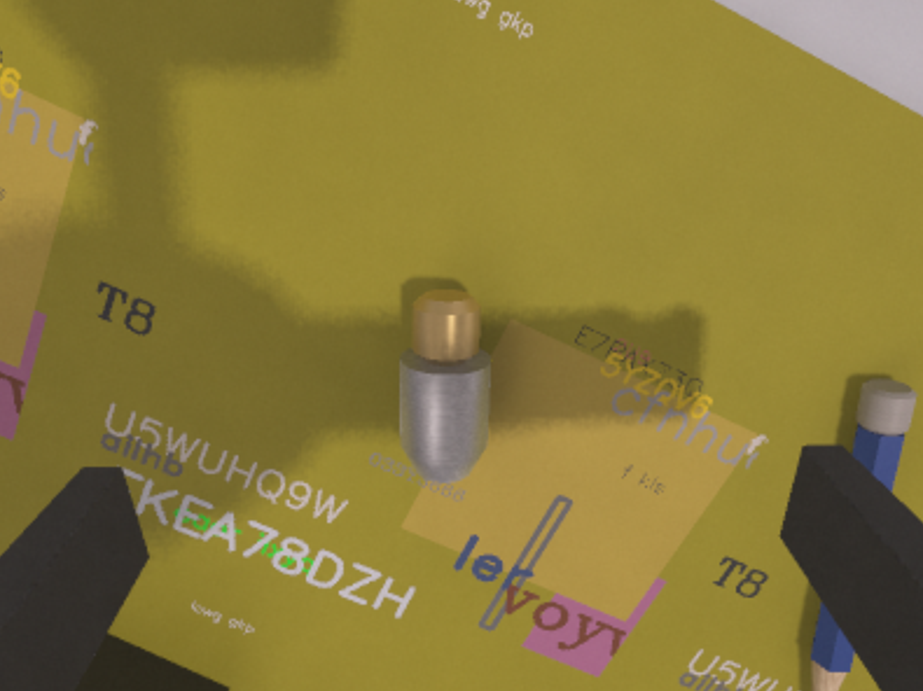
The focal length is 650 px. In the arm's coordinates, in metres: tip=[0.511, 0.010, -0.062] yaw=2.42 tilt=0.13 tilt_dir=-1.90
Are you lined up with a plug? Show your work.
Plug: pixel (445, 388)
Going straight down, the gripper lands at: (469, 413)
Gap right in the image ≈ -0.005 m
Gap up in the image ≈ 0.006 m
Image right, in the arm's axes = (cos(yaw), sin(yaw)) = (cos(2.42), sin(2.42)) = (-0.751, 0.661)
Image up, in the arm's axes = (-sin(yaw), cos(yaw)) = (-0.661, -0.751)
Move = gap right · image right + gap up · image up = -0.005 · (-0.751, 0.661) + 0.006 · (-0.661, -0.751) = (0.000, -0.008) m
Target = tip + move = (0.511, 0.010) + (0.000, -0.008) = (0.511, 0.002) m
Length of the move = √(0.000² + (-0.008)²) = 0.008 m
Lined up (within 0.02 m)? 0.008 < 0.02, so yes
